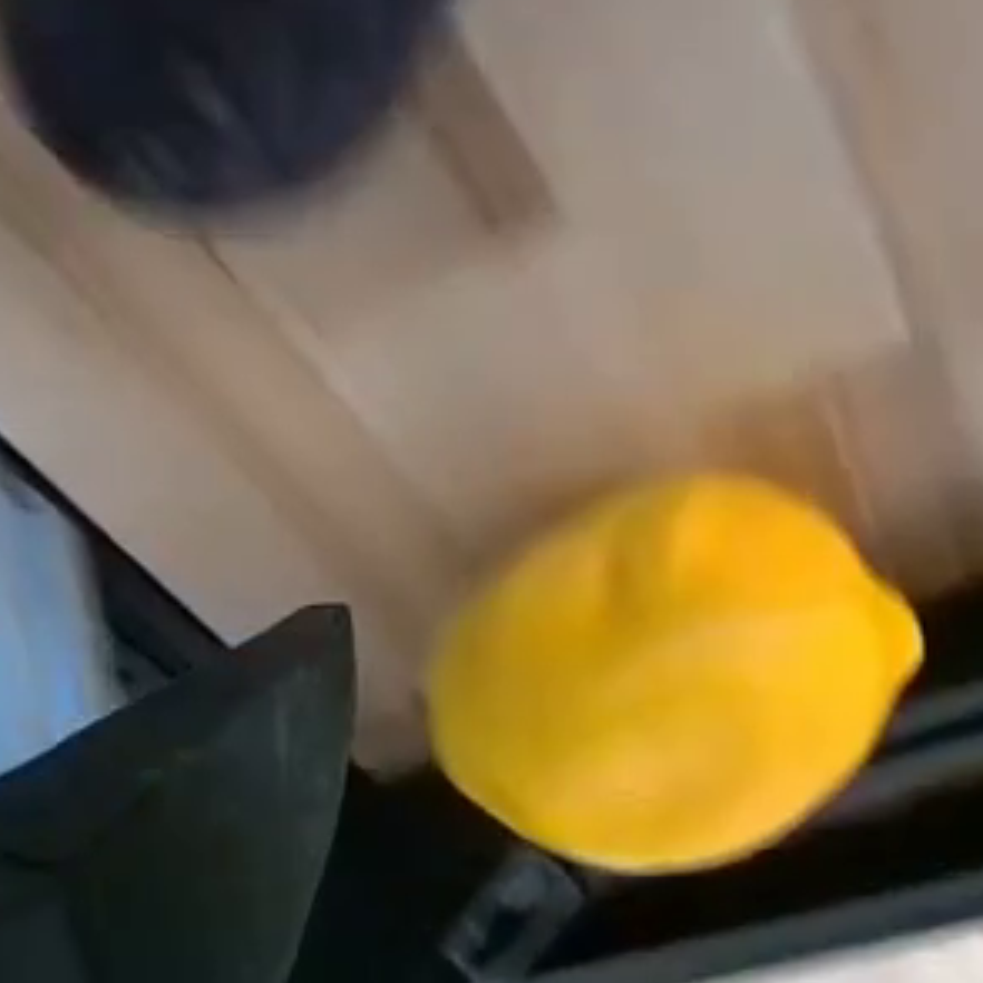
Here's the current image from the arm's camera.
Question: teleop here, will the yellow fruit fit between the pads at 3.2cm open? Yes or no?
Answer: No

